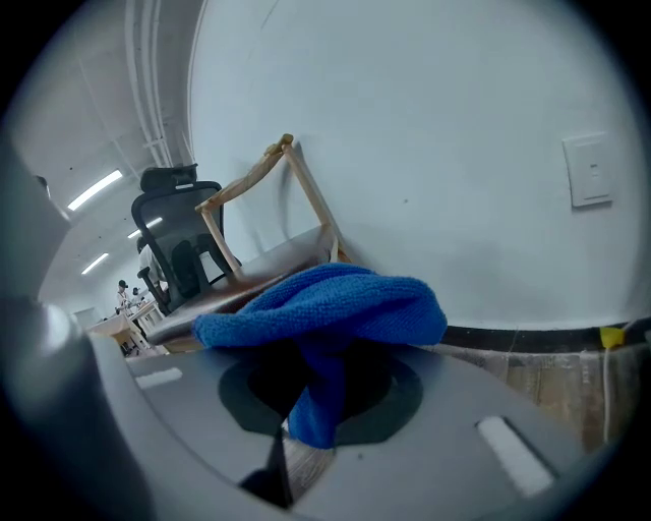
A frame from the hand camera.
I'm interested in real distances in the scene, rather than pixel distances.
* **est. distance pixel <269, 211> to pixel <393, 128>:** 59.9 centimetres
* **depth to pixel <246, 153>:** 55.7 centimetres
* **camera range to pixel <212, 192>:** 73.3 centimetres
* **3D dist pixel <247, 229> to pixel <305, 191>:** 85.5 centimetres
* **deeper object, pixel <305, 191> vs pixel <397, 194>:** pixel <305, 191>
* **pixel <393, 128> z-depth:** 20.1 centimetres
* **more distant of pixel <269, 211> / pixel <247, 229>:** pixel <247, 229>
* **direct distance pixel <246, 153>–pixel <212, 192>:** 36.7 centimetres
